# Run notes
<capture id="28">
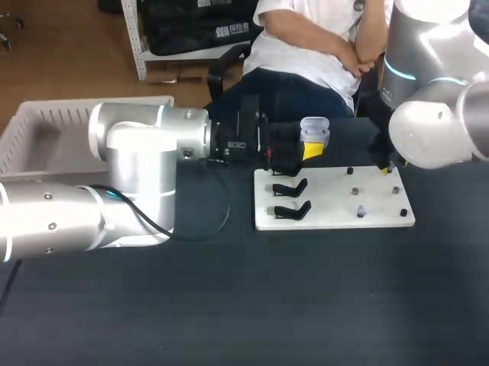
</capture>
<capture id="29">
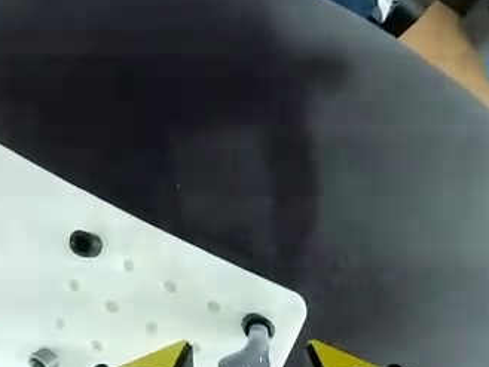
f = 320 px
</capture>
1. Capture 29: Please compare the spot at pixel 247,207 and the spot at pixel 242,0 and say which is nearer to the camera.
The spot at pixel 247,207
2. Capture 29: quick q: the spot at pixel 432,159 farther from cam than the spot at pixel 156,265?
Yes
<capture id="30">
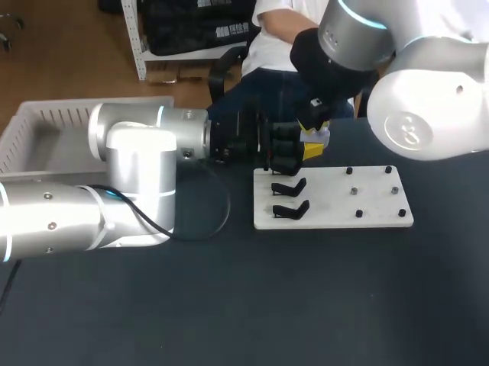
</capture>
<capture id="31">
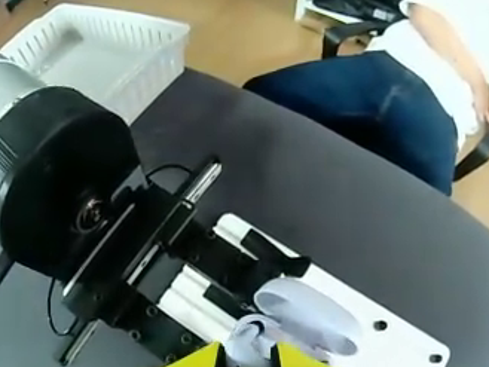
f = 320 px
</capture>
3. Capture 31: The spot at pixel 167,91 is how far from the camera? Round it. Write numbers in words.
Forty-three centimetres
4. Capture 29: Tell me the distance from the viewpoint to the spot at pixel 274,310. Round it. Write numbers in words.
Thirteen centimetres
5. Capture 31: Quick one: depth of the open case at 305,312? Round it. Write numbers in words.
Eleven centimetres
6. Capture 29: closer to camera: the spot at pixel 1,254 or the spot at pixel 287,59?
The spot at pixel 1,254
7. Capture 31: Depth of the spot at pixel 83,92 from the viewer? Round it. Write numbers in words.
Forty-five centimetres
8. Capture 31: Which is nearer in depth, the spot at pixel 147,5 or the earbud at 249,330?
The earbud at 249,330
